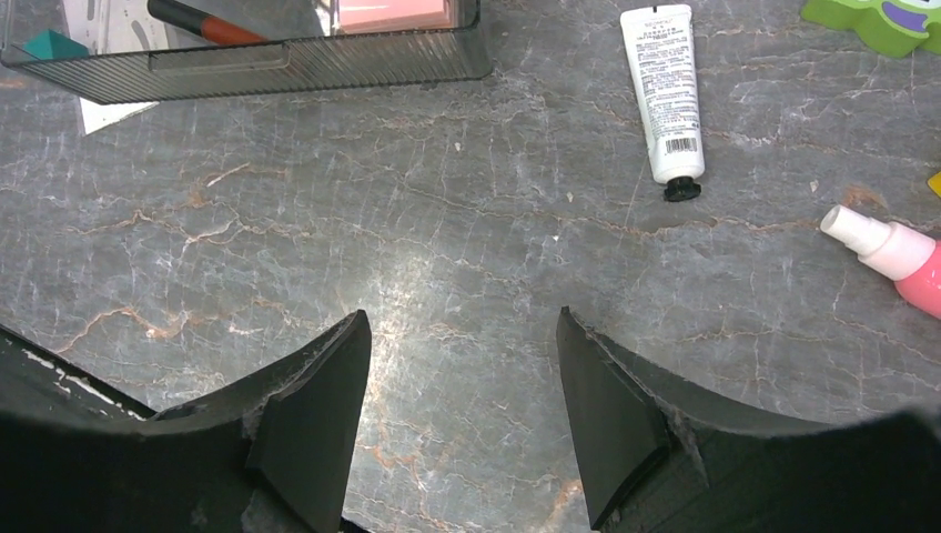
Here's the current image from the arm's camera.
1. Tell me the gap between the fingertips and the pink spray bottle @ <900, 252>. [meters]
0.204 m
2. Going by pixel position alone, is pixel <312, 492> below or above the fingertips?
below
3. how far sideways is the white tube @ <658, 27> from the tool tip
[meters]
right by 0.107 m
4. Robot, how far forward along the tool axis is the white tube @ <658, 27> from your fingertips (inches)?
7.4 in
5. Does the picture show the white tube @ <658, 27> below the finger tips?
no
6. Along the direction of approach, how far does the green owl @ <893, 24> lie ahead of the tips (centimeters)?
15.6 cm
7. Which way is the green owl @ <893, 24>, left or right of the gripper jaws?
right
